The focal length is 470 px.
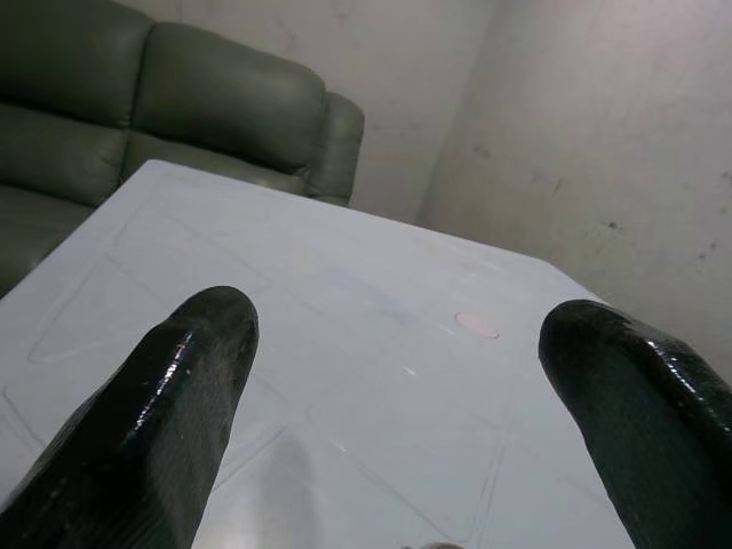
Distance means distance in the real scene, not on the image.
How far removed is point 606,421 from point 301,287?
1.234 ft

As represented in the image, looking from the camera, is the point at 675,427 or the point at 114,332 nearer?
the point at 675,427

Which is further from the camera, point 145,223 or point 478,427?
point 145,223

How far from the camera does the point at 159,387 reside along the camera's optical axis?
6.4cm

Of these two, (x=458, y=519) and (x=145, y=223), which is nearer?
(x=458, y=519)

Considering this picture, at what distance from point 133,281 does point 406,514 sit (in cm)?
25.4

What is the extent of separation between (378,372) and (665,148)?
2.850 feet

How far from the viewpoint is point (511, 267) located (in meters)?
0.813

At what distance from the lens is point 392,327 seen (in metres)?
0.425

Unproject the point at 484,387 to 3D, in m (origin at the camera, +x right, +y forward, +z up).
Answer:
(0.091, 0.376, -0.090)

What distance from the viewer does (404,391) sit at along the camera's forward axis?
0.329 m

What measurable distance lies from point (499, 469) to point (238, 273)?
0.271 metres

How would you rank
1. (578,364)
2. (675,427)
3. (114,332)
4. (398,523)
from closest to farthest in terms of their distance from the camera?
(675,427), (578,364), (398,523), (114,332)

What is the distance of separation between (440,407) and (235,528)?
0.172 meters

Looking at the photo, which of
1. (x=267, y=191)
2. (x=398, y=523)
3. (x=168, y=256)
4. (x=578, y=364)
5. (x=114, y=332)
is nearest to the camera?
(x=578, y=364)

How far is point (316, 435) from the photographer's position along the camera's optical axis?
0.843 feet

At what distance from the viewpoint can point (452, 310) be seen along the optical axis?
52.0 cm

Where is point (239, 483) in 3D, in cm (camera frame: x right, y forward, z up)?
(-5.9, 21.0, -9.4)

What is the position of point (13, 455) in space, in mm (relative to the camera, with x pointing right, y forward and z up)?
(-144, 187, -73)

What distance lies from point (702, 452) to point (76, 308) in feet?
1.068

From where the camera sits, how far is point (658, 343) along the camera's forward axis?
0.074 m

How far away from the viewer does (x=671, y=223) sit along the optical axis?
87.1cm

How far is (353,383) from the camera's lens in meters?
0.318
